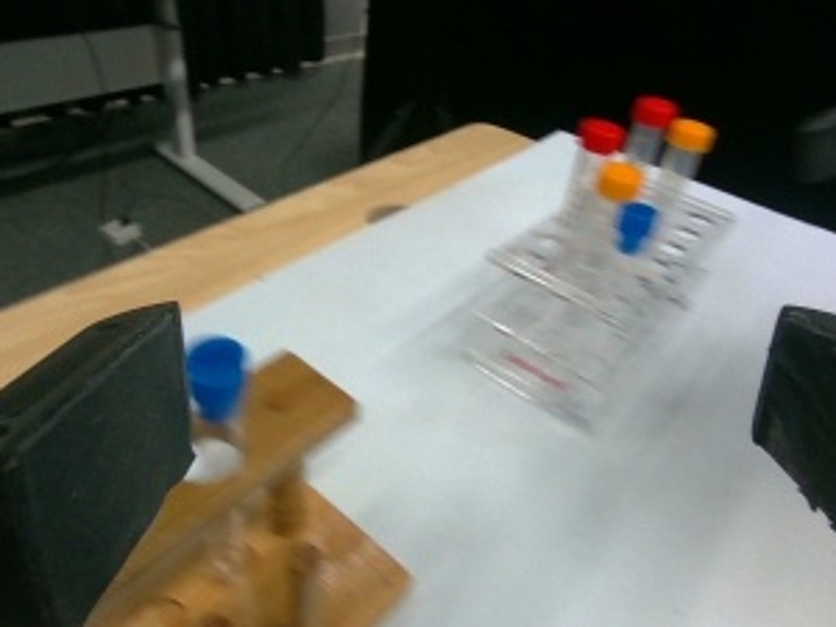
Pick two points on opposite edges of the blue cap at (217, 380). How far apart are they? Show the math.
Physical size ≈ 2.2 cm
Endpoints: (217, 338), (217, 422)
Size in pixels = 422 - 338 = 84 px
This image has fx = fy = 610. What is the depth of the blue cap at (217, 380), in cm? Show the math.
Distance from the camera = focal length * physical size / size in pixels = 610 * 2.2 / 84 = 16.0 cm
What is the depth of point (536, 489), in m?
0.282
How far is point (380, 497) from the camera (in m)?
0.270
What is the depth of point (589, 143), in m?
0.304
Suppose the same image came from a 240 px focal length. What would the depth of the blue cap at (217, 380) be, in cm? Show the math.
Distance from the camera = focal length * physical size / size in pixels = 240 * 2.2 / 84 = 6.3 cm
